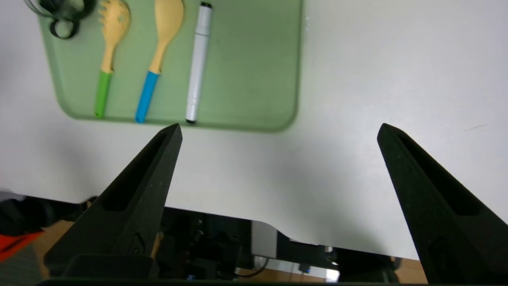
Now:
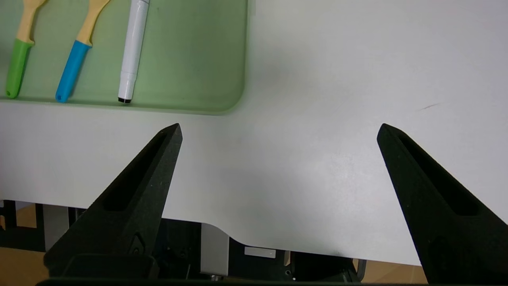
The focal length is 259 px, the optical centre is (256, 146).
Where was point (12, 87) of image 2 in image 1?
[99, 109]
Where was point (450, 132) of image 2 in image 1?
[494, 150]
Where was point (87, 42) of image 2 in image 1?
[157, 71]
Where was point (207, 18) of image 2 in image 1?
[263, 48]
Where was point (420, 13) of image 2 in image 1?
[473, 37]
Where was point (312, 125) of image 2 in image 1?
[358, 143]
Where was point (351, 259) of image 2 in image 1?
[389, 256]
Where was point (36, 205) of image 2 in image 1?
hidden
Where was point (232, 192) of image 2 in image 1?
[284, 198]
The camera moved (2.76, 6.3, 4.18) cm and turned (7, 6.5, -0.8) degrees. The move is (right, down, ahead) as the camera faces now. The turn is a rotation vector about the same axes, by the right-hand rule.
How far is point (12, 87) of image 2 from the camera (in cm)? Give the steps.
In image 1: (99, 109)
Lens distortion: small
Corrected for the turn = (99, 109) rotated by (-7, -6.5, 0.8) degrees = (58, 137)
Parallax in y = 137 - 87 = 50 px
Pixels from centre = 137 - 146 = -9 px
Depth = (focal length * move down - pixels from centre * move ahead) / parallax = (259 * 6.3 - (-9) * 4.18) / 50 = (1631.7 - (-37.62)) / 50 = 1669.32 / 50 = 33.4 cm
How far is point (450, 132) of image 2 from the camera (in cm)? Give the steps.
In image 1: (494, 150)
Lens distortion: small
Corrected for the turn = (494, 150) rotated by (-7, -6.5, 0.8) degrees = (446, 183)
Parallax in y = 183 - 132 = 51 px
Pixels from centre = 183 - 146 = 37 px
Depth = (focal length * move down - pixels from centre * move ahead) / parallax = (259 * 6.3 - 37 * 4.18) / 51 = (1631.7 - 154.66) / 51 = 1477.04 / 51 = 29.0 cm
